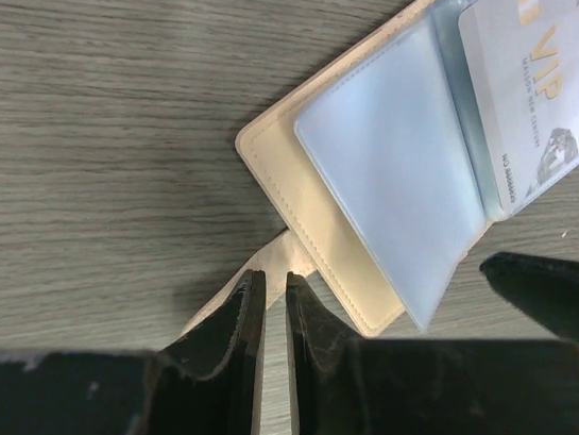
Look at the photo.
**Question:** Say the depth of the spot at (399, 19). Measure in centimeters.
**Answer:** 13.3 centimeters

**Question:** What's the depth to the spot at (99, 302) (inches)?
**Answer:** 5.4 inches

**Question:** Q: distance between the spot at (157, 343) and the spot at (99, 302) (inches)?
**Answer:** 1.1 inches

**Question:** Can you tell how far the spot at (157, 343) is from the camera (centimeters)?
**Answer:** 15.1 centimeters

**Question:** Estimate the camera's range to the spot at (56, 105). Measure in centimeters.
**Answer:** 11.0 centimeters

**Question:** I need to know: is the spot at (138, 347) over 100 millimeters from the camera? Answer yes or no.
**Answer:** yes

